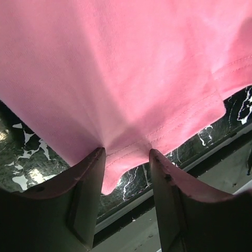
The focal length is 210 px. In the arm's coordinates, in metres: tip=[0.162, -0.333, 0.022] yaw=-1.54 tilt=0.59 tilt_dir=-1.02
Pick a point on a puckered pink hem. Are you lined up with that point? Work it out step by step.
Puckered pink hem: at (138, 150)
Spot straight below the gripper: (124, 152)
Error right in the image ≈ 0.011 m
Error up in the image ≈ 0.000 m
Image right, in the arm's axes = (cos(yaw), sin(yaw)) = (cos(-1.54), sin(-1.54)) = (0.031, -1.000)
Image up, in the arm's axes = (-sin(yaw), cos(yaw)) = (1.000, 0.031)
Move = error right × image right + error up × image up = 0.011 × (0.031, -1.000) + 0.000 × (1.000, 0.031) = (0.000, -0.011) m
Target = tip + move = (0.162, -0.333) + (0.000, -0.011) = (0.162, -0.344) m
Length of the move = √(0.000² + (-0.011)²) = 0.011 m
Lined up (within 0.02 m)? 0.011 < 0.02, so yes
